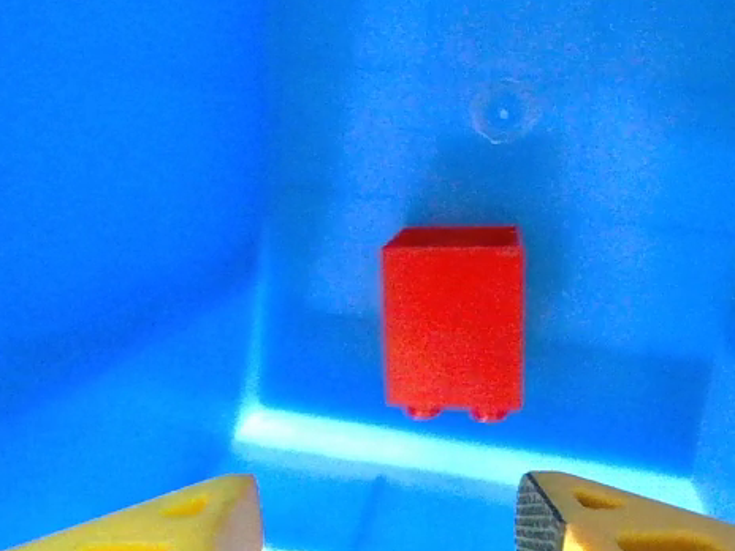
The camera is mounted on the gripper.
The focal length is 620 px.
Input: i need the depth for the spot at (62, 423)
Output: It's 10.6 centimetres away.
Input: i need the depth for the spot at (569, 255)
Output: It's 16.4 centimetres away.
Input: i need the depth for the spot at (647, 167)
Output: It's 15.5 centimetres away.
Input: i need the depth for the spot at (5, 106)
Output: It's 8.6 centimetres away.
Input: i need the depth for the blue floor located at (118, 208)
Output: It's 11.3 centimetres away.
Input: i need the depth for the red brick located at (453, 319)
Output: It's 14.1 centimetres away.
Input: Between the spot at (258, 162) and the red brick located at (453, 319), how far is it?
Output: Somewhere around 7.0 centimetres.
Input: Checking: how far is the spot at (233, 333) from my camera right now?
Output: The spot at (233, 333) sits about 17.0 centimetres away.
